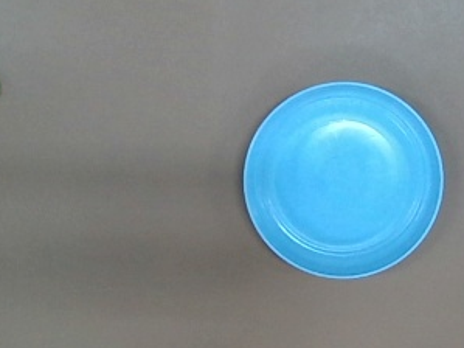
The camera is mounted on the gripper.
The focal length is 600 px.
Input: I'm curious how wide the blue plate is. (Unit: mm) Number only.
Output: 197
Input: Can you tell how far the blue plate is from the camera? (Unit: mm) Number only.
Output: 611
